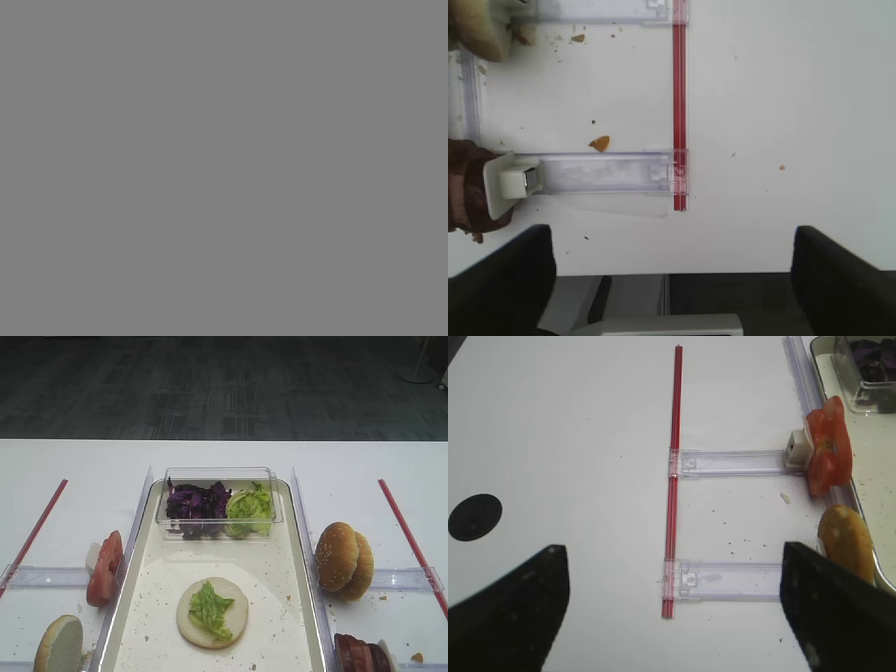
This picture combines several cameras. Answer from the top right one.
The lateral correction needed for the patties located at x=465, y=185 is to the left.
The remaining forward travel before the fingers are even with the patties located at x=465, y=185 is 4 in.
